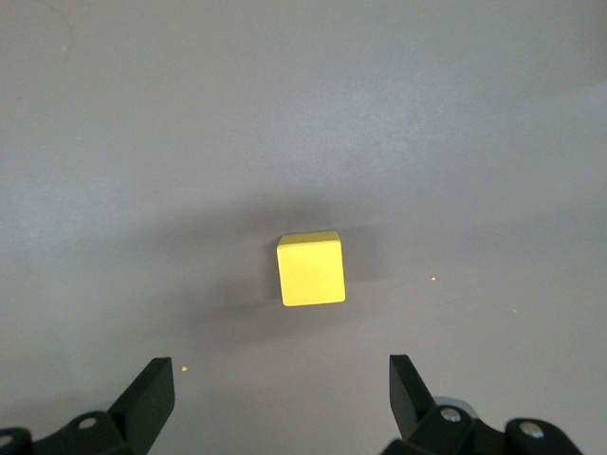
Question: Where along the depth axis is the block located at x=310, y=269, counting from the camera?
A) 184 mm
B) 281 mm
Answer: B)

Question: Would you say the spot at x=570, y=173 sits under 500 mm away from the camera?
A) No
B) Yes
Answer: B)

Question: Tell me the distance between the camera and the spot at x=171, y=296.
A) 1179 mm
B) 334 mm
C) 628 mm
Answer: B)

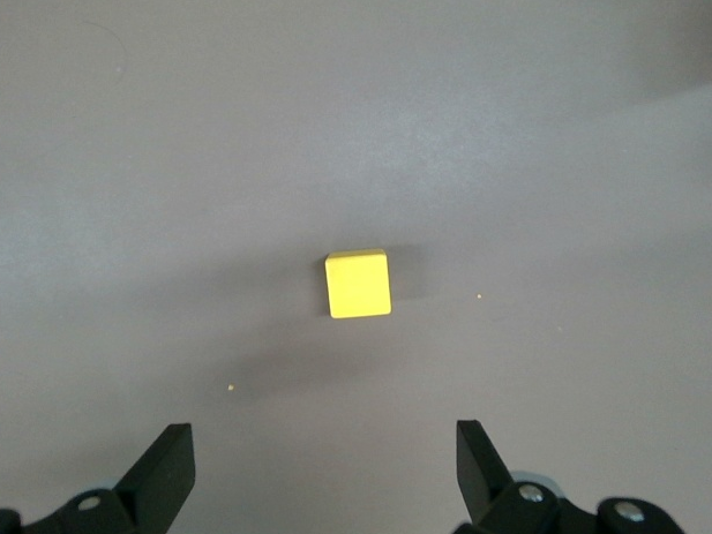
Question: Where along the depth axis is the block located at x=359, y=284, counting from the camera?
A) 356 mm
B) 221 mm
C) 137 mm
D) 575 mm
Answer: A)

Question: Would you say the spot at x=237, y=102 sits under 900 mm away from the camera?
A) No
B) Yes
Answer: B)

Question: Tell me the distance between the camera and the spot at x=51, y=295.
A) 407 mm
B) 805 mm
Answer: A)

